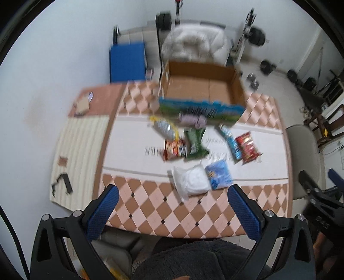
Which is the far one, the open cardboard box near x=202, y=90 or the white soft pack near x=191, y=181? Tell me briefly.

The open cardboard box is deeper.

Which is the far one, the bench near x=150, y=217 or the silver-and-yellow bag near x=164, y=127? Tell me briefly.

The silver-and-yellow bag is deeper.

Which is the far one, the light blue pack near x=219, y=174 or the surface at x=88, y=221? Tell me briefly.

The light blue pack near x=219, y=174 is deeper.

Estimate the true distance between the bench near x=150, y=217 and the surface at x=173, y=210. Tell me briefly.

8.8 cm or so.

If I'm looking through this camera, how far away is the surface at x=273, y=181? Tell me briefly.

Close to 44.0 cm.

